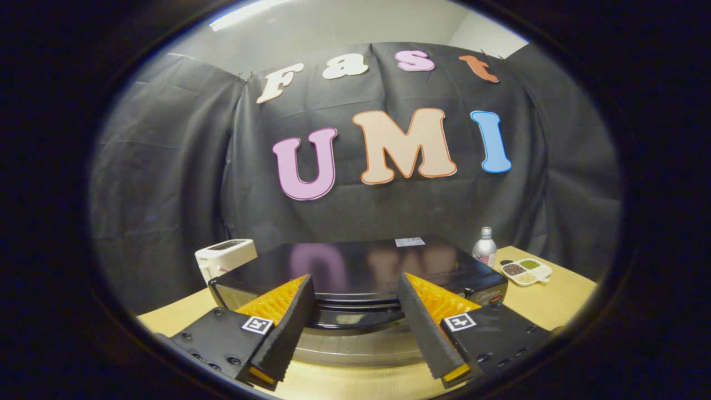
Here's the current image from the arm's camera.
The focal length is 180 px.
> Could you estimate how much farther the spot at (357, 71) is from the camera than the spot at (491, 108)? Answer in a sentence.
The spot at (357, 71) sits 0.097 m further back.
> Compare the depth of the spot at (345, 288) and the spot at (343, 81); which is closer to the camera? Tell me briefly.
Should be the spot at (345, 288).
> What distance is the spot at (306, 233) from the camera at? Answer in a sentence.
I'd say 0.683 m.
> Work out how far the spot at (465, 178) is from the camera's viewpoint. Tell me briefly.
Roughly 0.559 m from the viewpoint.
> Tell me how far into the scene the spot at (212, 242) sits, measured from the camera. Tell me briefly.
Somewhere near 0.641 m.
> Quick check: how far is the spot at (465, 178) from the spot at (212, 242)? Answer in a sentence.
I get 1.123 m.
